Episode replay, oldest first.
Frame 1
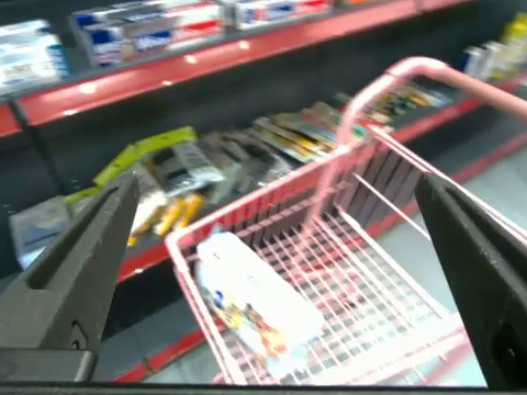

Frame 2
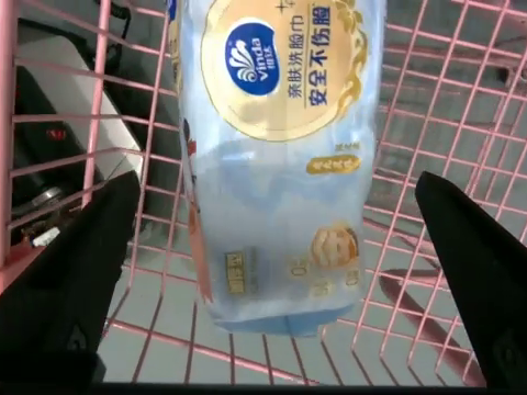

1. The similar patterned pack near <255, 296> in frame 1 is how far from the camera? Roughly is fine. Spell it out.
fifty-two centimetres
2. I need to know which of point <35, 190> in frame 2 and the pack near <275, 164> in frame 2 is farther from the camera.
point <35, 190> in frame 2
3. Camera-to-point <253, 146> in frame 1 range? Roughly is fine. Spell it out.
one hundred four centimetres
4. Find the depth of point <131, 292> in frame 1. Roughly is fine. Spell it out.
one hundred four centimetres
